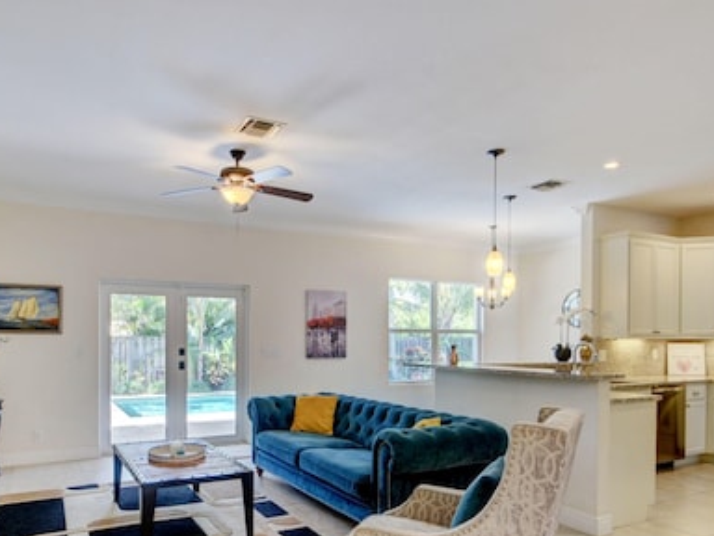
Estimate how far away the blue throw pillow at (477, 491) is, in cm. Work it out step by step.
Edge pixels: (505, 460), (450, 526)
Physical size ≈ 31.9 cm
Size in pixels = √((505 − 450)² + (526 − 460)²) = 86 px
Focal length ≈ 550 px
Depth = focal length × physical size ÷ size in pixels = 550 × 31.9 ÷ 86 = 204.0 cm
